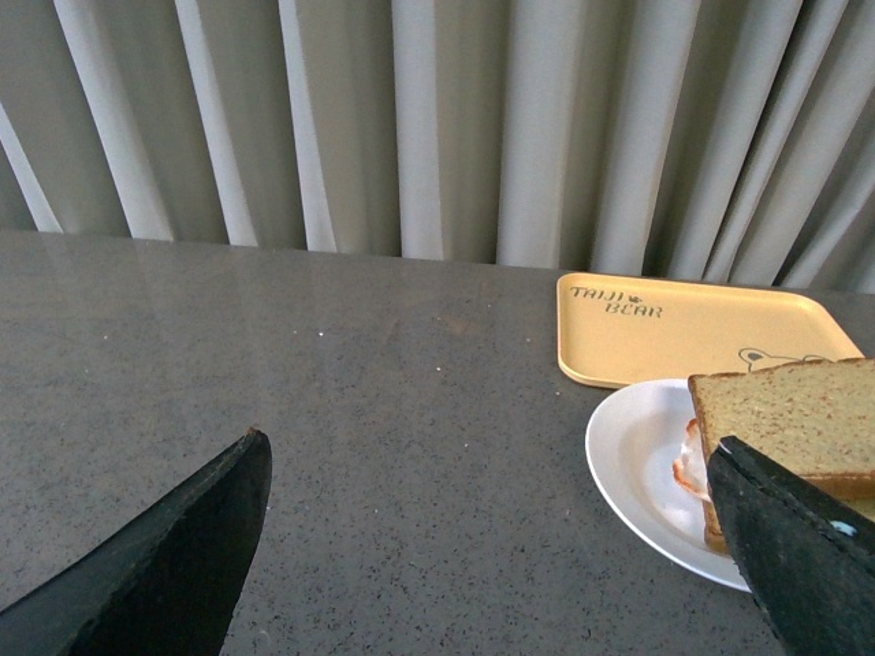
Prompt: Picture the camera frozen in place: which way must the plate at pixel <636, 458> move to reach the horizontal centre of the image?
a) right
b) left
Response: b)

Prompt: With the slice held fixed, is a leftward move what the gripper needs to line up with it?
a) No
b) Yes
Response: a)

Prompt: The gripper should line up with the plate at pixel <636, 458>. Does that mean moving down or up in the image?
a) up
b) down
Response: b)

